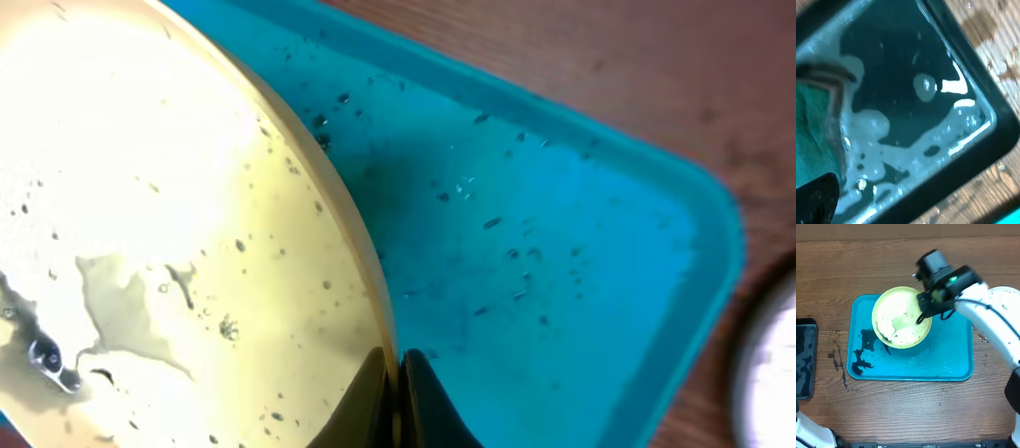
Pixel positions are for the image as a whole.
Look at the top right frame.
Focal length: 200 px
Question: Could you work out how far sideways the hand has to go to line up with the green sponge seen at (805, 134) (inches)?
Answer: 4.4 inches to the left

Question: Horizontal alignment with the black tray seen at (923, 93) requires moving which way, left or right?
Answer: Left

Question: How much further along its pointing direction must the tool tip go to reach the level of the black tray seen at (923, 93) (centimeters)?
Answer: 11.1 centimeters

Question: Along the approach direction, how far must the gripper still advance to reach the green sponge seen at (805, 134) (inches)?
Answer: 3.0 inches

